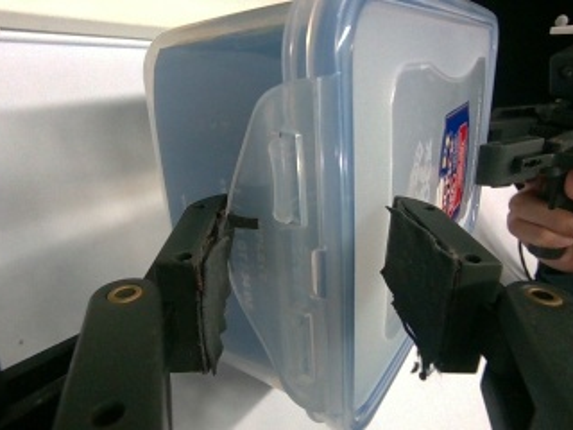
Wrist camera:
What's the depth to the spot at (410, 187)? 15.6 centimeters
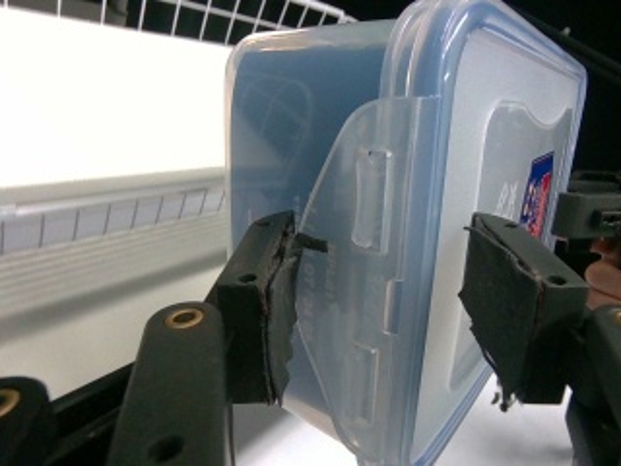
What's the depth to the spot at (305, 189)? 12.5 centimeters
